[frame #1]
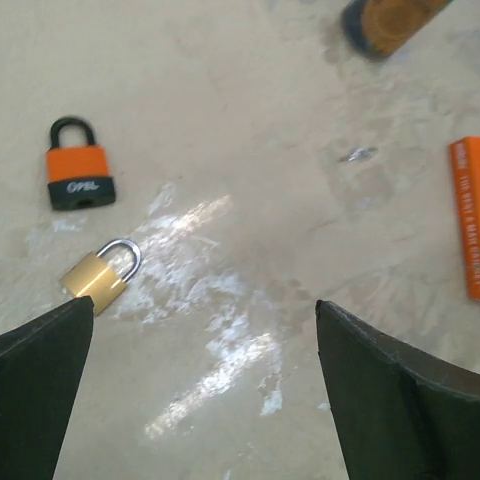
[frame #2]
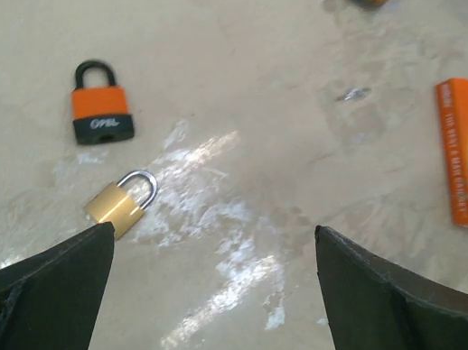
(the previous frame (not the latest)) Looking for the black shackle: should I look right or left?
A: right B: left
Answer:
B
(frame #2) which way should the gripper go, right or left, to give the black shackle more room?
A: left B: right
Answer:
B
